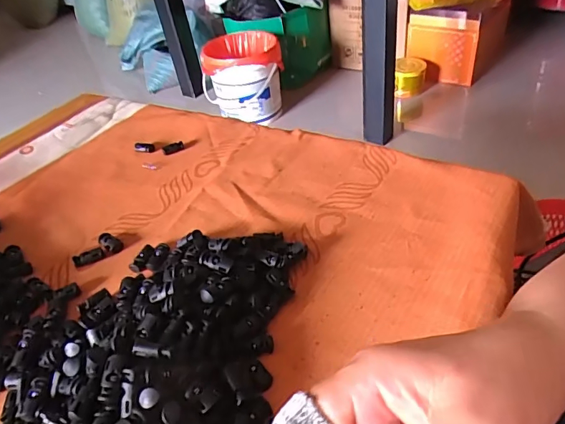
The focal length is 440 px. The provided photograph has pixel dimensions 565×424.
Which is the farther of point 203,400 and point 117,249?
point 117,249

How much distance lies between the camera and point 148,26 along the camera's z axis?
5.790 feet

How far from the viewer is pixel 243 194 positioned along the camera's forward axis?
0.461 metres

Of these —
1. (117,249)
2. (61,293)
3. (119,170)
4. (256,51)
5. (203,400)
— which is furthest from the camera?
(256,51)

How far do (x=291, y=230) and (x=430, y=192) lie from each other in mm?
144

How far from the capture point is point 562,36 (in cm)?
201.5

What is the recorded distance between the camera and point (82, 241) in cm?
44.0

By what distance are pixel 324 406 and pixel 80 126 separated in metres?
0.568

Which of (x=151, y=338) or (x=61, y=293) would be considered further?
(x=61, y=293)

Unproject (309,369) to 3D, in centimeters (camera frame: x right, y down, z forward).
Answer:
(1.9, 10.9, 29.9)

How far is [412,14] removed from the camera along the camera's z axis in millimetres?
1587

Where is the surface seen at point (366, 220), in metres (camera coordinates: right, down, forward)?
(0.079, 0.008, 0.407)

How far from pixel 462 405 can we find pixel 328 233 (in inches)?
10.00

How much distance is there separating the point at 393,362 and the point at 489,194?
288 mm

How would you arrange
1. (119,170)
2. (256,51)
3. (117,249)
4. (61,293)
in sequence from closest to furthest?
(61,293) → (117,249) → (119,170) → (256,51)

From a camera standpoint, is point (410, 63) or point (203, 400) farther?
point (410, 63)

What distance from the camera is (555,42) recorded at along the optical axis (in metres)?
1.992

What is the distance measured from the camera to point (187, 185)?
489 millimetres

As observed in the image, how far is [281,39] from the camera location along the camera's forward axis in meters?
1.631

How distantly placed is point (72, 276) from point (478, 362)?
1.176 feet

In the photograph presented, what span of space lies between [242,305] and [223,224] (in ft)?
0.421

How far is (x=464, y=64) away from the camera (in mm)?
1638

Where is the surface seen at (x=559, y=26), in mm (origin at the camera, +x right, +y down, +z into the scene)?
(1308, -874, 2021)
